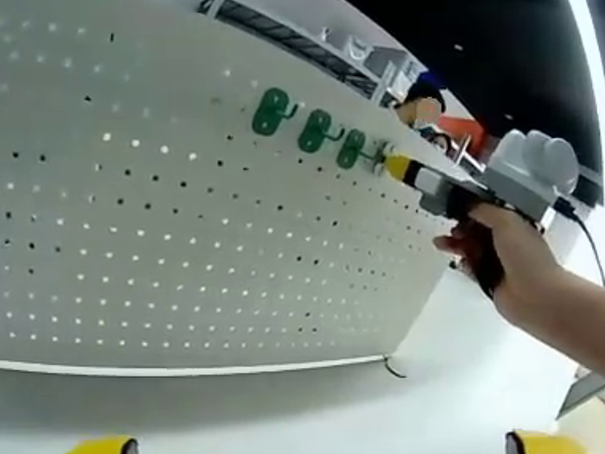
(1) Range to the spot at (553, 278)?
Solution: 199 millimeters
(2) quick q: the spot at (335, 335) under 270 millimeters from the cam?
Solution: No
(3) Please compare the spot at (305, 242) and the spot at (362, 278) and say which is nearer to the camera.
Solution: The spot at (305, 242)
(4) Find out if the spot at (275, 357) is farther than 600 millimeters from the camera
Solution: No
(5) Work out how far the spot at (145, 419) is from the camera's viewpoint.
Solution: 280 millimeters
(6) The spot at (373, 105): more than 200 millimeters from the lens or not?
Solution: Yes
